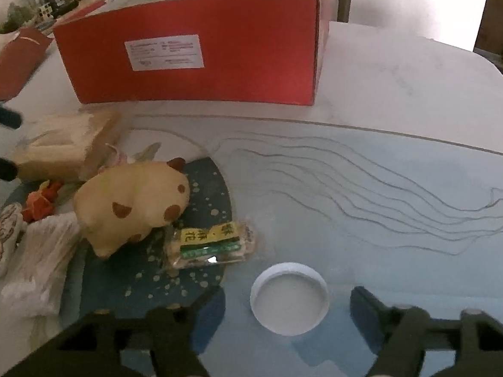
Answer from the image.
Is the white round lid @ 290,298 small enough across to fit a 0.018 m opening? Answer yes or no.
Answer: No
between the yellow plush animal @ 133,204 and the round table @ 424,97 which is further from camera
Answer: The round table
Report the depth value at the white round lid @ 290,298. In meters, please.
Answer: 0.161 m
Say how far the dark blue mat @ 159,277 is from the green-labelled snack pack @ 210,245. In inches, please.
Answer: 1.6 in
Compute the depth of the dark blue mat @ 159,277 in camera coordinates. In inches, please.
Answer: 7.1 in
